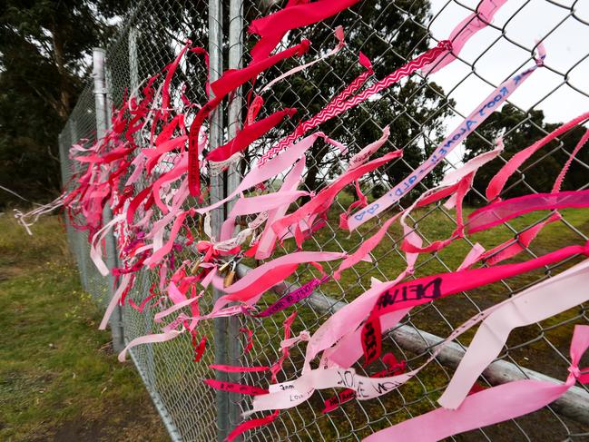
Input: What's the overall length of the metal fence post located at (x=105, y=214)? A rough figure will do.
Output: approximately 1.9 metres
Input: Where along the depth axis is the metal fence post located at (x=105, y=214), counting from the camera? A rough figure will do.
Output: approximately 2.6 metres
